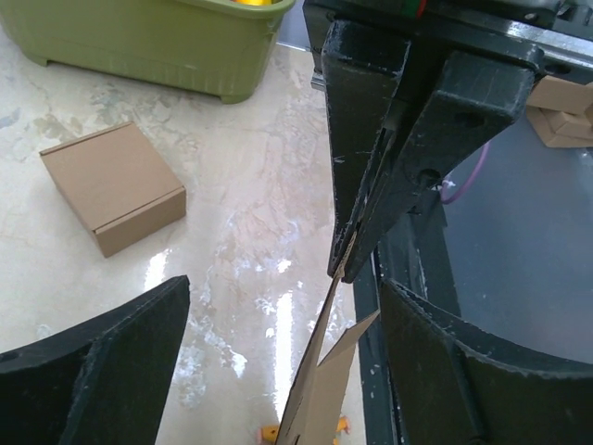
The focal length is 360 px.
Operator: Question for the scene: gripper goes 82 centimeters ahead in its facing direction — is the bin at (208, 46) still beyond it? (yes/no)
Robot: no
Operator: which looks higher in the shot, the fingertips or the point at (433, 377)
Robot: the fingertips
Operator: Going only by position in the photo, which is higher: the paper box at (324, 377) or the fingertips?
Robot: the fingertips
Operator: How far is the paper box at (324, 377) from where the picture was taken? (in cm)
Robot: 23.2 centimeters
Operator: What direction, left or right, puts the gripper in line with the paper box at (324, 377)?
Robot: right
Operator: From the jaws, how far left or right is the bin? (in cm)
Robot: 10.7 centimeters left
